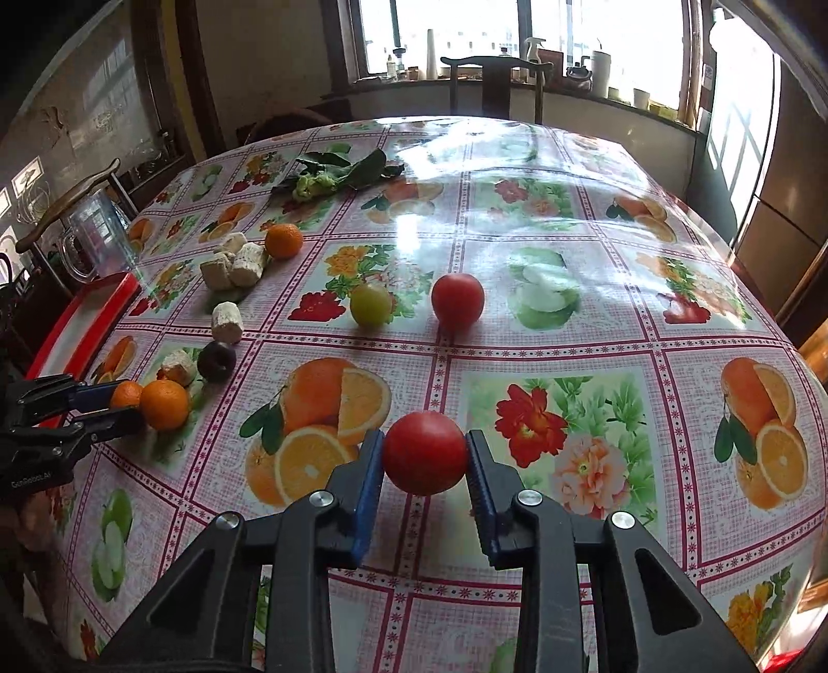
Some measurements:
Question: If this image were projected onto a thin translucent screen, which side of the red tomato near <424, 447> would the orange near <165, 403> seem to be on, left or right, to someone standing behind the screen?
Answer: right

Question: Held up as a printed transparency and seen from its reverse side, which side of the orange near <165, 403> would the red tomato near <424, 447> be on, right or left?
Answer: left

